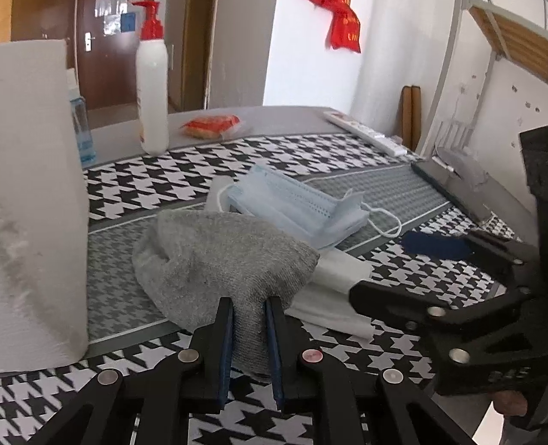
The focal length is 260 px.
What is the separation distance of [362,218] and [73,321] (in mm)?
227

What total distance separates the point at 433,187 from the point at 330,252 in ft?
0.959

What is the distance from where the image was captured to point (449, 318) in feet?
0.290

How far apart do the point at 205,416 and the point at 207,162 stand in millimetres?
267

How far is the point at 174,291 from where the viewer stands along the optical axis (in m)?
0.131

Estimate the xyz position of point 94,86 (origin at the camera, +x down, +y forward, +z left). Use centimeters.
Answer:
(-186.5, 255.5, 229.9)

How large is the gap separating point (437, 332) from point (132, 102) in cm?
393.7

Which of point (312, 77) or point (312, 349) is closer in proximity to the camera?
point (312, 349)

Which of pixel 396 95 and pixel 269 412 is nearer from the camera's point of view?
pixel 269 412

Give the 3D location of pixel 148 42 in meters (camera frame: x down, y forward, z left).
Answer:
(-0.209, 0.225, 0.135)

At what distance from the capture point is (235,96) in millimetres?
1579

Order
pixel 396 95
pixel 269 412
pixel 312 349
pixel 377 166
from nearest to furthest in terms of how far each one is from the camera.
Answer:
1. pixel 312 349
2. pixel 269 412
3. pixel 377 166
4. pixel 396 95

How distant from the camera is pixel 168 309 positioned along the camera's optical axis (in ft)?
0.436

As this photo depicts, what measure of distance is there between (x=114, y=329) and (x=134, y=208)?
0.403 feet

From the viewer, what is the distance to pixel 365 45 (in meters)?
1.413

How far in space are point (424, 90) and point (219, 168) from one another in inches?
101.01

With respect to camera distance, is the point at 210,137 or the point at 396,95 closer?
the point at 210,137

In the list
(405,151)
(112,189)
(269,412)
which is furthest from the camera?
(405,151)

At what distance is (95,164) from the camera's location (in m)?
0.273

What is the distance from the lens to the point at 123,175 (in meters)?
0.261

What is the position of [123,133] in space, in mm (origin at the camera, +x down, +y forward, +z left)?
(-146, 354, 234)

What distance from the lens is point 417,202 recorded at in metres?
0.320

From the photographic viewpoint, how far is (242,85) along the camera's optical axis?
147.3cm
